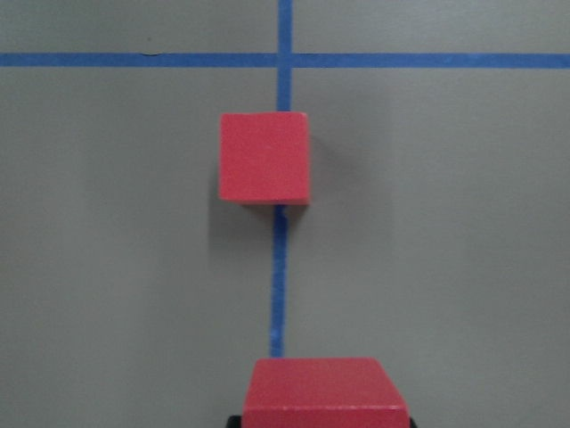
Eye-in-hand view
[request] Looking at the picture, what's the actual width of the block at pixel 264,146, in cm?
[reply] Close to 5.0 cm.
